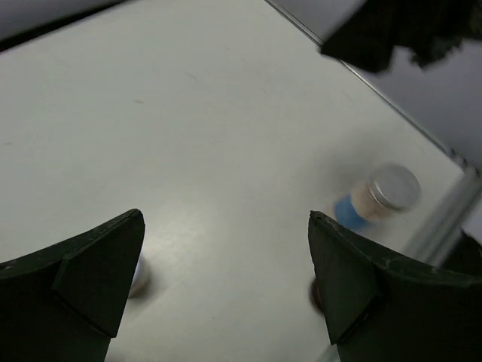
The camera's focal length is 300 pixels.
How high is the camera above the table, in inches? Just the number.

17

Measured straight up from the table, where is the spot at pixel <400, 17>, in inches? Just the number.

12

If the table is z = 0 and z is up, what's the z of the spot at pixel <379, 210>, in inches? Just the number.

5

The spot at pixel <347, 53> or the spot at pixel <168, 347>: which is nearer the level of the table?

spot at pixel <168, 347>

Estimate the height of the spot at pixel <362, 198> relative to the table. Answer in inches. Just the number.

4

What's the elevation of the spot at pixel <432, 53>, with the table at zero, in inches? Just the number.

11

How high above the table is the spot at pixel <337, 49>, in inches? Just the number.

10

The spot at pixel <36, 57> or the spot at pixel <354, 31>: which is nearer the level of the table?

spot at pixel <36, 57>

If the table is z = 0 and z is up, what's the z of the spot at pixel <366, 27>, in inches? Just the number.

11

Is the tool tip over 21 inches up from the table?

No.

